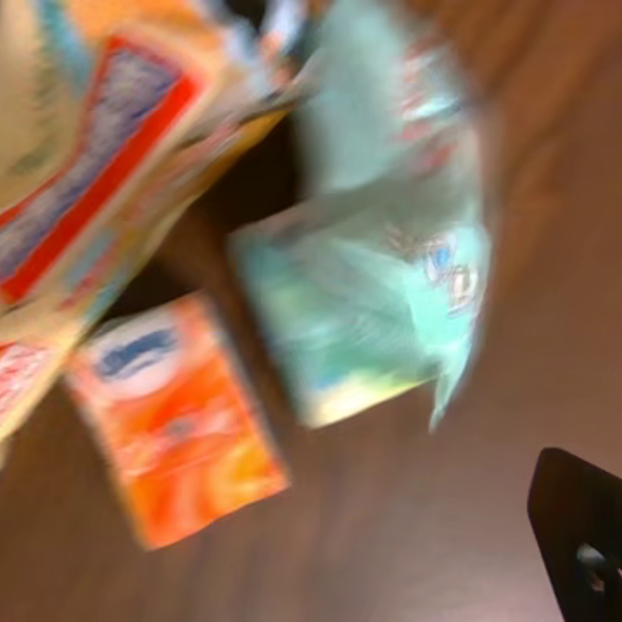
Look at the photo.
- fingers to the packet seen at x=158, y=387 forward along the gripper's pointing direction: 8.5 cm
- the packet seen at x=158, y=387 offset left or right of the fingertips: 2.5 cm to the left
